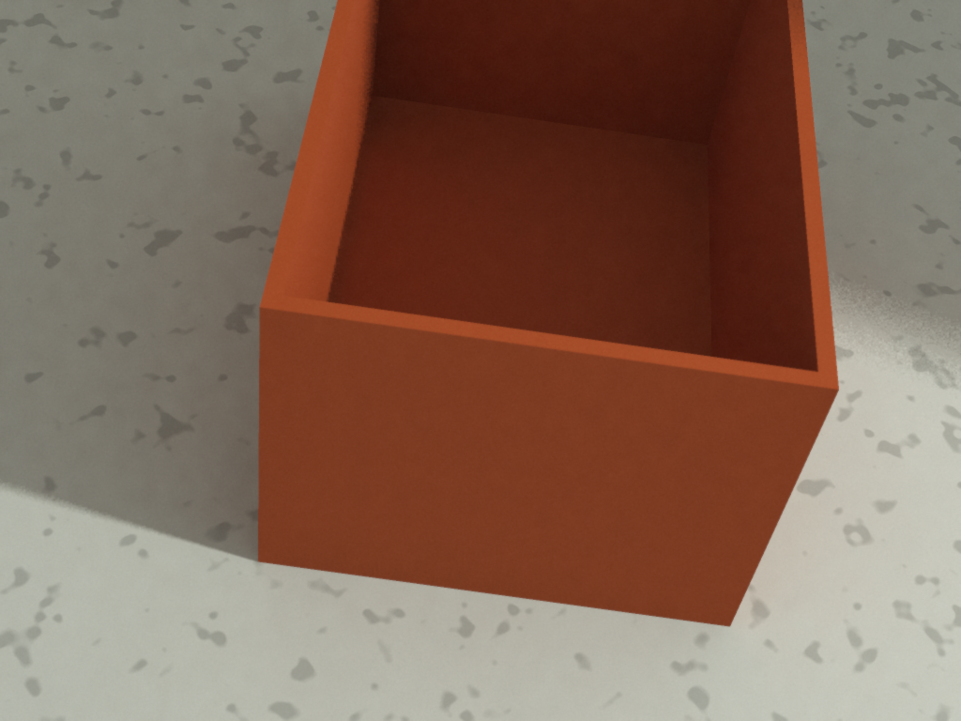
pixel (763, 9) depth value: 372 mm
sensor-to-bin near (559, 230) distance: 399 mm
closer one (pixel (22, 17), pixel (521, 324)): pixel (521, 324)
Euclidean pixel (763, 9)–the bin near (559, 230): 77 mm
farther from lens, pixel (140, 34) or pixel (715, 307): pixel (140, 34)
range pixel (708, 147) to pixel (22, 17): 202 mm
